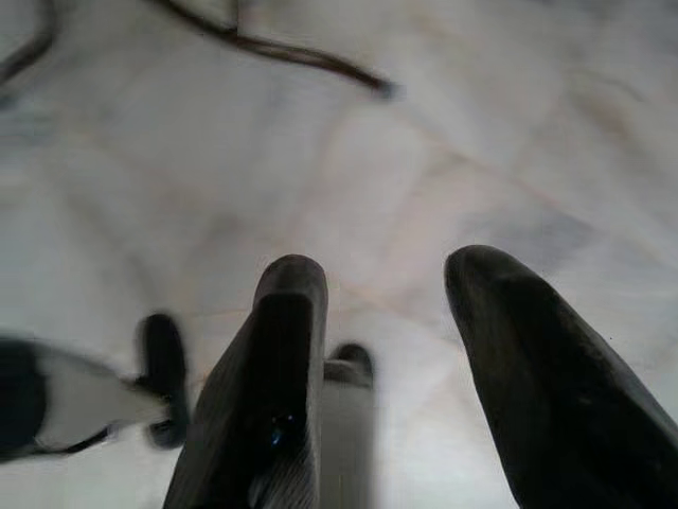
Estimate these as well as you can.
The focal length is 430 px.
Q: Tell me the depth offset from the spot at 491,271 to the spot at 414,367. [cm] A rough figure will do.
A: 53
Q: Tell me the depth offset from the spot at 136,349 to the spot at 147,70. [cm] A rough figure will do.
A: 15
Q: distance camera the spot at 108,101
[cm] A rough figure will do.
A: 83
Q: How far is the spot at 198,71 from me, looking through this camera in cm? A rough figure will do.
A: 81
Q: What's the depth of the spot at 66,80 in this frame in cm? A rough figure will do.
A: 84
Q: How far is the spot at 136,349 from the spot at 66,80 in cm? A rough figure will do.
A: 56
